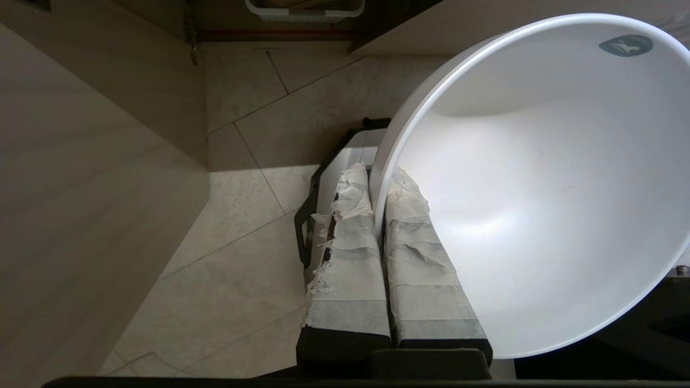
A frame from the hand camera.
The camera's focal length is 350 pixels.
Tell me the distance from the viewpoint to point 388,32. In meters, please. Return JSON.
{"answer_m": 0.631}

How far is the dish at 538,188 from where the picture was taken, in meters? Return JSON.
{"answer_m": 0.139}

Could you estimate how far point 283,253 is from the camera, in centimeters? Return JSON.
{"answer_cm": 115.7}

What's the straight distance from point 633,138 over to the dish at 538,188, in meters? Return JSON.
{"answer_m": 0.034}

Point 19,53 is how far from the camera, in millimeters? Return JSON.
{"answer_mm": 297}

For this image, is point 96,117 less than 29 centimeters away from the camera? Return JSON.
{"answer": false}

